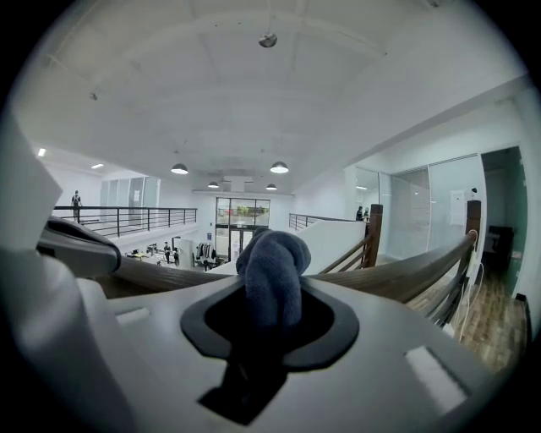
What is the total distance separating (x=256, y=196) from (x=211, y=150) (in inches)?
152.85

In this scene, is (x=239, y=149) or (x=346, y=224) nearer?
(x=346, y=224)

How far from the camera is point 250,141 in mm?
3988

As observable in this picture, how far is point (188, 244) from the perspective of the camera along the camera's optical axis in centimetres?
701.4

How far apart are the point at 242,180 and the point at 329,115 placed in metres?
4.521

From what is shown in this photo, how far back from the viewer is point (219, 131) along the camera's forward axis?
133.83 inches

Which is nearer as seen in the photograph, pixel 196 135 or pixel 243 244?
pixel 196 135

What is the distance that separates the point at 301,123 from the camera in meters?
3.007

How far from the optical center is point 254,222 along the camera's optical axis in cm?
806.6

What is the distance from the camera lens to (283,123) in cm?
307.0

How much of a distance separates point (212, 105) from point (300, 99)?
2.095m

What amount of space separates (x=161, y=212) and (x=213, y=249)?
3.923 meters

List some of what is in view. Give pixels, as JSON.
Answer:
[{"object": "cloth", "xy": [272, 271]}, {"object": "handrail", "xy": [397, 273]}]

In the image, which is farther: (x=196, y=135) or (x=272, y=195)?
(x=272, y=195)

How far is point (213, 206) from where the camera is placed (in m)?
7.612

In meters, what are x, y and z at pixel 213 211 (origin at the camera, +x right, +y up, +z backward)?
(-3.751, 0.165, -7.616)

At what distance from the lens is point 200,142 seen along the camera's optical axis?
3842 millimetres

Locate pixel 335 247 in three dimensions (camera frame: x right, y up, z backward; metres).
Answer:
(0.883, -0.468, -1.686)
